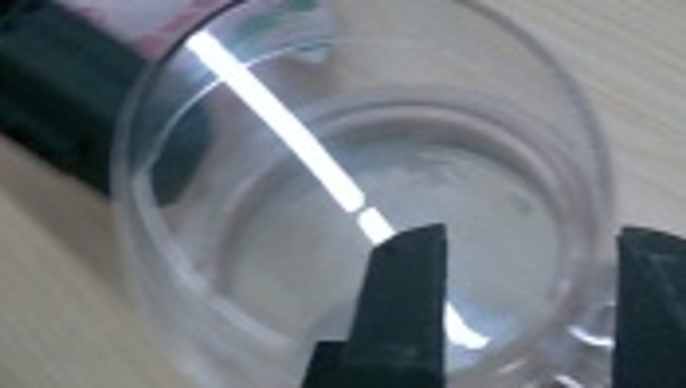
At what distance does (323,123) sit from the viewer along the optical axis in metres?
0.148

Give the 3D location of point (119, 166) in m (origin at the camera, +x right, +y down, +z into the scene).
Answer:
(-0.036, -0.004, 0.146)

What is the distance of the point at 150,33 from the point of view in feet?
0.943

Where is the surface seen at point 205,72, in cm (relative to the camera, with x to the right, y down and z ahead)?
(-2.3, -2.1, 15.4)

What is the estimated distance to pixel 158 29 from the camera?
0.288 metres

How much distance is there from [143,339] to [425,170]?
14.7 cm

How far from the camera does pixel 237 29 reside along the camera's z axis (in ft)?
0.519

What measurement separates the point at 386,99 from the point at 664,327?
0.078m

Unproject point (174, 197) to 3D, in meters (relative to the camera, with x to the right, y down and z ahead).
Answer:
(-0.027, 0.001, 0.145)

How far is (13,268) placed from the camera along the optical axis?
0.288m

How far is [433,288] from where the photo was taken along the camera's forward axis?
0.288 feet

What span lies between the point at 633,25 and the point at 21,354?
23.4 cm

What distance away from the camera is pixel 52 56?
0.525 ft

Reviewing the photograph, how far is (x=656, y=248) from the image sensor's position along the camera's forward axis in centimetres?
9.4

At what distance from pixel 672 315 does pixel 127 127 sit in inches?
3.79

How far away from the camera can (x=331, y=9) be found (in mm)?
156
